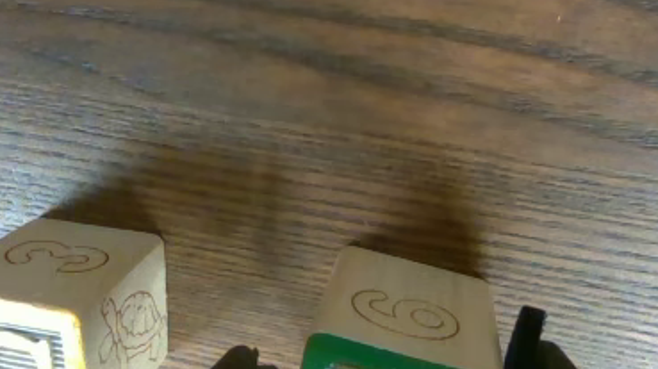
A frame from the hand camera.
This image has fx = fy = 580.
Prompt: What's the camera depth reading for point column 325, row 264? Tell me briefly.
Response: The depth of point column 325, row 264 is 4.6 in.

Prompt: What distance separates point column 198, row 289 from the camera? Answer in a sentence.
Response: The picture puts point column 198, row 289 at a depth of 4.9 in.

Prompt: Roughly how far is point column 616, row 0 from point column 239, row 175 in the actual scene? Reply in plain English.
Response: Straight-line distance, point column 616, row 0 to point column 239, row 175: 2.9 in.

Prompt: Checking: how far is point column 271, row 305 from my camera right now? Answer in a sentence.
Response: Point column 271, row 305 appears at a camera distance of 4.8 in.

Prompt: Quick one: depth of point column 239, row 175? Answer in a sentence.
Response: Relative to the camera, point column 239, row 175 sits at a depth of 4.4 in.

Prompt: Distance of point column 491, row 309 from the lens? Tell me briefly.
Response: Point column 491, row 309 is at a depth of 3.8 in.

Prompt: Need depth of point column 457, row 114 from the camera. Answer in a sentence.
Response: By my estimate, point column 457, row 114 is 4.0 in from the camera.

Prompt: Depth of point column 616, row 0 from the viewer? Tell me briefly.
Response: Point column 616, row 0 sits 3.6 in from the camera.

